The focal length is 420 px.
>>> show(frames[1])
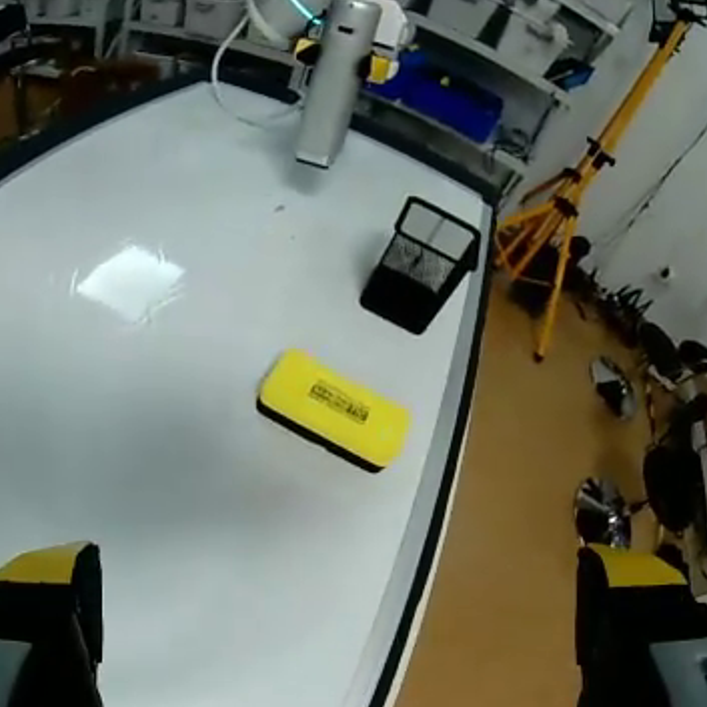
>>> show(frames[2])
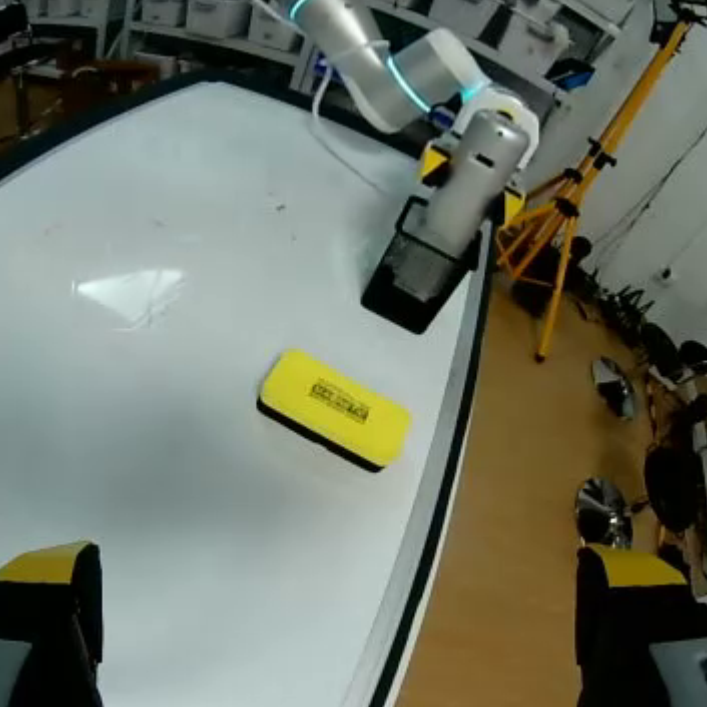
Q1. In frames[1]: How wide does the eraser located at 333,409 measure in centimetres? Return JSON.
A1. {"result_cm": 5.2}

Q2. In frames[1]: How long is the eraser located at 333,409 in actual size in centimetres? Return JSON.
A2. {"result_cm": 11.4}

